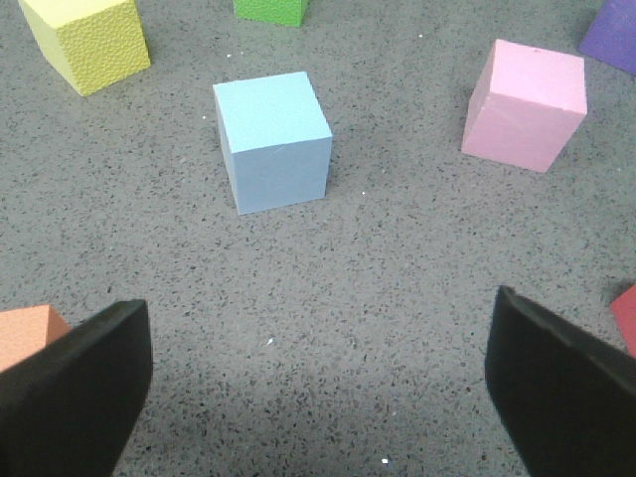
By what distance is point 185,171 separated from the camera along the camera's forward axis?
1.113 feet

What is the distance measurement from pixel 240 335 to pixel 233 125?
0.120 metres

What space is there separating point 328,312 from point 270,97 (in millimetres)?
135

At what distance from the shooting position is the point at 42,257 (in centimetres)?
29.4

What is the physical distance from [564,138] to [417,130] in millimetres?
102

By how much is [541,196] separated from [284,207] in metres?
0.181

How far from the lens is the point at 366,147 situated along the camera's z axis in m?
0.364

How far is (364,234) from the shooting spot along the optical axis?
0.319 m

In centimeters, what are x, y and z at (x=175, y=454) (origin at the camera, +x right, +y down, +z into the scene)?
(-7.0, 11.6, 23.9)

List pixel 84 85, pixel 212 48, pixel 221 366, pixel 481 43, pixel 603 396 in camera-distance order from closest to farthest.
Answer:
pixel 603 396, pixel 221 366, pixel 84 85, pixel 212 48, pixel 481 43

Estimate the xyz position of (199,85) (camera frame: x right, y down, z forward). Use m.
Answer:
(-0.095, -0.104, 0.391)

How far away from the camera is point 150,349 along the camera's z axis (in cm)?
9.9

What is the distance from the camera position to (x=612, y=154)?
0.376 m

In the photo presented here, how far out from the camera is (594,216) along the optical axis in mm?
340

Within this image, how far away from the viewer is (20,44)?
0.405 metres

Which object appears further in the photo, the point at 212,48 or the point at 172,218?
the point at 212,48

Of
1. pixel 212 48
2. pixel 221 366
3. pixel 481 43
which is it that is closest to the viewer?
pixel 221 366

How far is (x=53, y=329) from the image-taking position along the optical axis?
214 millimetres

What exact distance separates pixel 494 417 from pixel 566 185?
18.3 cm

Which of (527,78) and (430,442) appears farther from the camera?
(527,78)

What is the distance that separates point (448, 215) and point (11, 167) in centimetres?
29.8

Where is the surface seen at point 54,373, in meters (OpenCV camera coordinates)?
(-0.038, 0.022, 0.071)

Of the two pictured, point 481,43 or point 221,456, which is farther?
point 481,43
